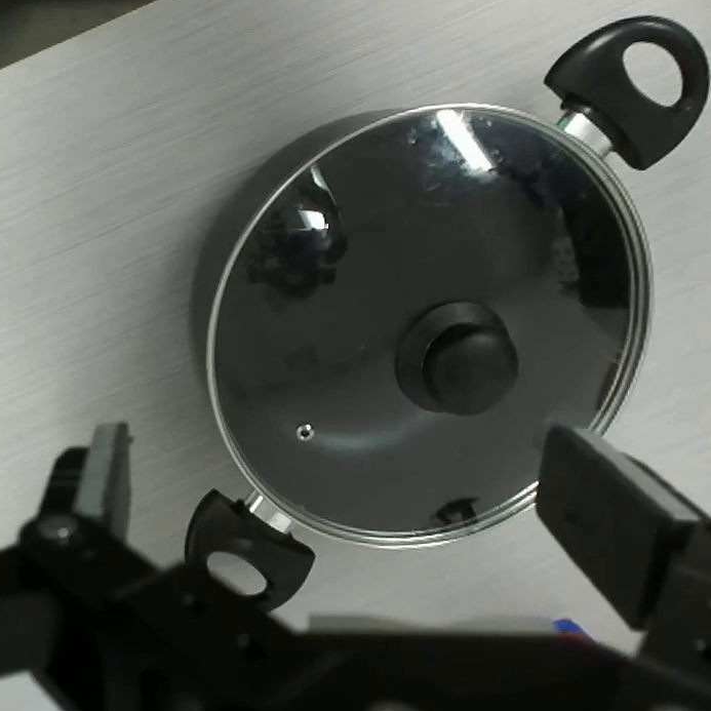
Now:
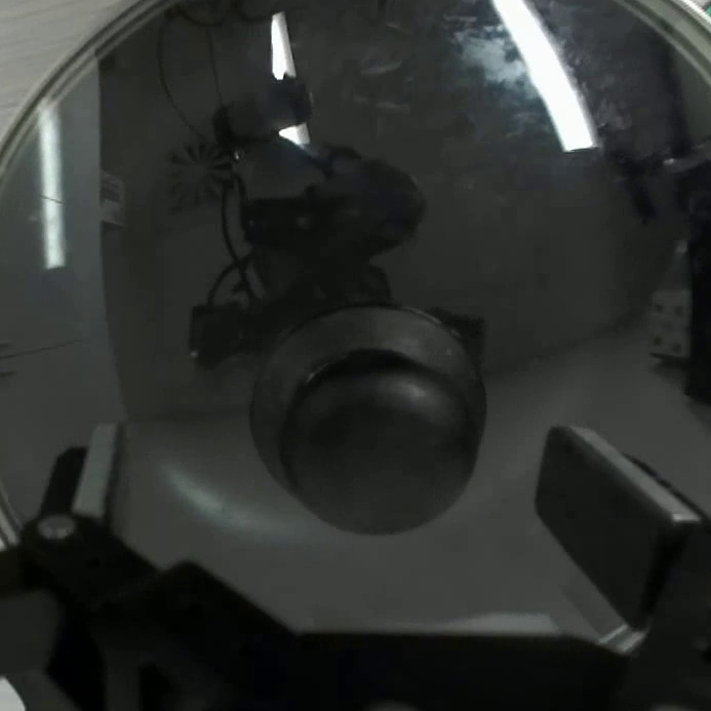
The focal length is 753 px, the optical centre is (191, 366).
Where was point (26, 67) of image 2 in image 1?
[153, 190]
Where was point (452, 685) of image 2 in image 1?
on the gripper
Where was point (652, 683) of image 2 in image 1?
on the gripper
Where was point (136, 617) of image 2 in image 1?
on the gripper
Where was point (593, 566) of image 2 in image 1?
on the gripper
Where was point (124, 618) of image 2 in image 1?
on the gripper
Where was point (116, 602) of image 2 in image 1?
on the gripper
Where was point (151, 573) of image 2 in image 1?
on the gripper
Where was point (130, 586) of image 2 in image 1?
on the gripper
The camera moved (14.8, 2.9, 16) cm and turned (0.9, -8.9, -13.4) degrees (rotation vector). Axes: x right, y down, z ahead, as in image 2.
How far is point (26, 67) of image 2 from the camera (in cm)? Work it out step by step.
Same point in image 1: (153, 190)
Lens distortion: small
With the camera's turn undone = (153, 190) rotated by (-0.9, 8.9, 13.4) degrees = (310, 211)
Disparity in x = 310 - 26 = 284 px
Pixels from centre = 310 - 191 = 119 px
Depth = (focal length * move right - pixels from centre * move ahead) / disparity = (753 * 14.8 - 119 * 16) / 284 = (11144.4 - 1904) / 284 = 9240.4 / 284 = 32.5 cm
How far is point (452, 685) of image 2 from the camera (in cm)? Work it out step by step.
Same point in image 1: it moves with the camera, so can't triangulate
Depth by eye ~ 8.8 cm
